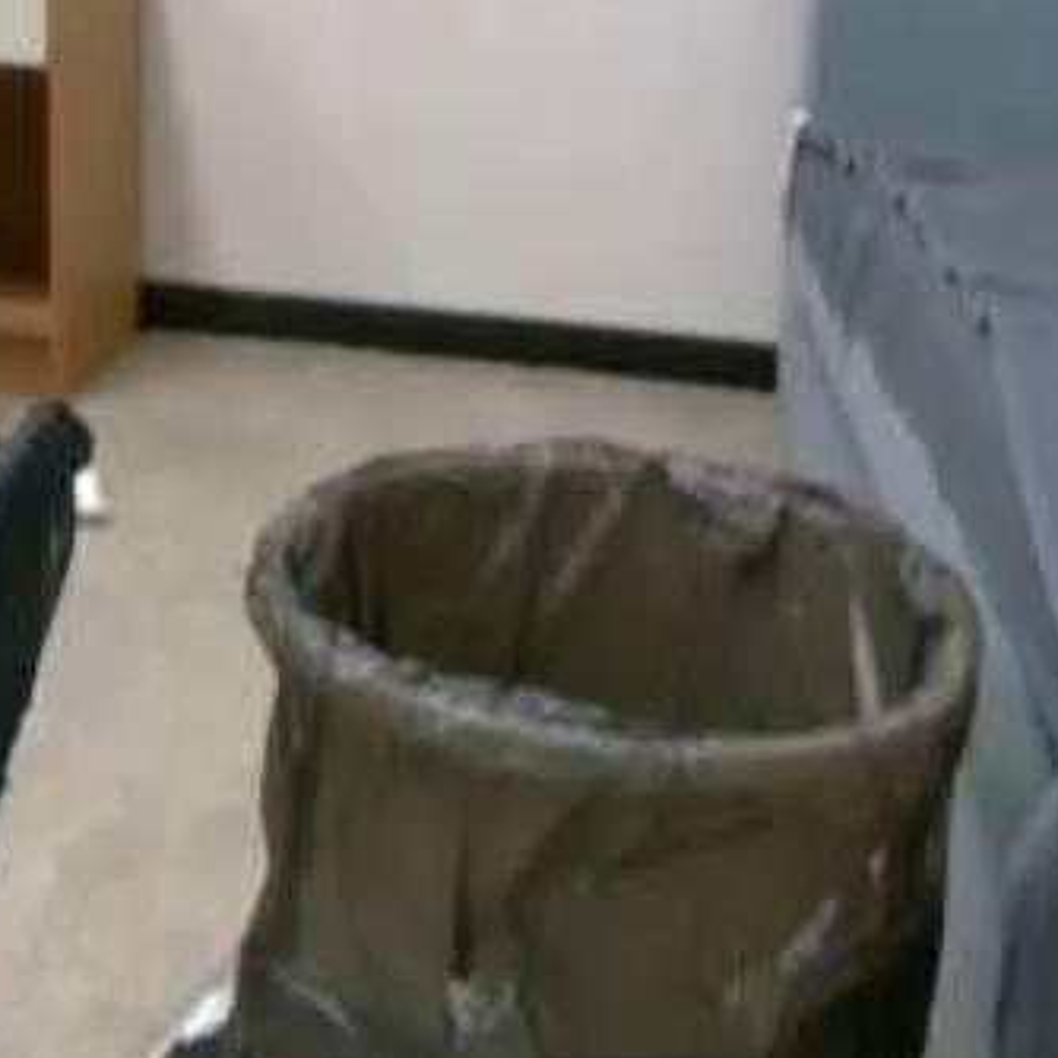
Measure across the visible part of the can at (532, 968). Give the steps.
True size ≈ 22.2 cm
Opposite edges: (241, 958), (934, 983)
Apparent size = sqrt((934 - 241)^2 + (983 - 958)^2) = 693 px
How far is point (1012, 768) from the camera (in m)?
0.551
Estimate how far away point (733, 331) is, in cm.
191.5
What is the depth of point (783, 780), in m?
0.425
